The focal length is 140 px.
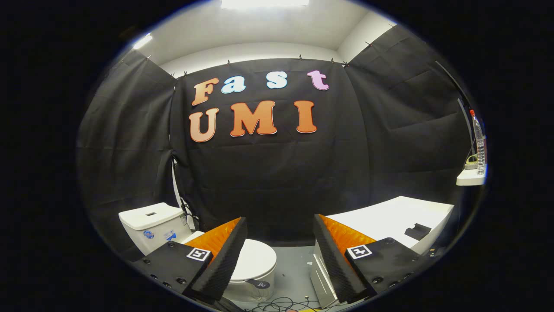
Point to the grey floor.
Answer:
(294, 268)

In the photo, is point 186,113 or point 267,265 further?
point 186,113

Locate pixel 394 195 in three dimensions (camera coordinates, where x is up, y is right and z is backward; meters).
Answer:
(-0.308, 0.896, -0.832)

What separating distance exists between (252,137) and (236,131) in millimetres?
155

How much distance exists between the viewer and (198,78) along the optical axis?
3.909 ft

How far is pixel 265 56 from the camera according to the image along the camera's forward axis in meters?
1.18

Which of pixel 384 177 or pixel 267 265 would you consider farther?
pixel 384 177

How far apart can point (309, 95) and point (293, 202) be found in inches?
42.25

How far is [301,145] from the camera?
111.8 cm

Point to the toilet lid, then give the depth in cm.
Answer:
[257, 259], 46.4 cm

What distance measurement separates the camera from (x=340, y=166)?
3.642ft

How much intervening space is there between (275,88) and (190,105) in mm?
929

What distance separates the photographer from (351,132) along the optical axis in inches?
42.78

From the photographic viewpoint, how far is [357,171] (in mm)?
1093

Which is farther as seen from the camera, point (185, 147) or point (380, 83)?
point (185, 147)

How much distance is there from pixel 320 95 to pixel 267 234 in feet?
5.19

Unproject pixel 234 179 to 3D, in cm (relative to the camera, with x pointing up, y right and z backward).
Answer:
(-17.1, -40.2, -116.4)

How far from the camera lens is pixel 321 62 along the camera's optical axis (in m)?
1.13

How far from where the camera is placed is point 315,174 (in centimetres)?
112.7
